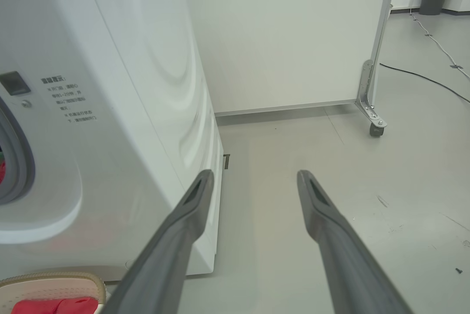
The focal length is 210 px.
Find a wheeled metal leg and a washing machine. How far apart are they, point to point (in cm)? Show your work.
Wheeled metal leg: pixel (379, 123), depth ≈ 73.3 cm
Washing machine: pixel (95, 127), depth ≈ 19.6 cm
Gap across the image ≈ 60.3 cm
Depth gap = 73.3 − 19.6 = 53.7 cm
Straight-line distance = √(gap across the image² + depth gap²) = √(60.3² + 53.7²) = 80.7 cm
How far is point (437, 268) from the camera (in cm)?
42.4
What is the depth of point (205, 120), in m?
0.523
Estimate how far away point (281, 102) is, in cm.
84.9
